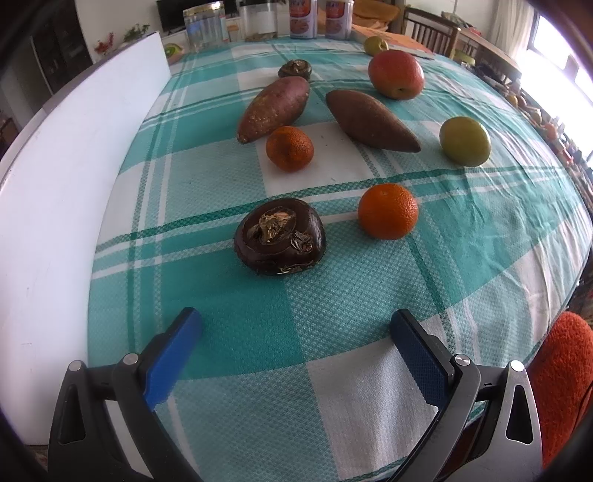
Depth to the point at x=317, y=306, please. 111 mm
Give an estimate of the distance between the green fruit @ x=465, y=141 and the teal checked tablecloth @ x=334, y=297. 173 mm
Estimate, in the real 3D scene, the distance from the orange @ x=388, y=210 to the point at x=179, y=139. 188 mm
Quick check: how far is the red apple @ x=396, y=74 from the point at x=164, y=121? 258 mm
I'd like the distance from the camera to the green fruit @ x=465, y=141. 139 mm
Where along the depth axis is the teal checked tablecloth @ x=334, y=297, counting from the camera? 113 mm
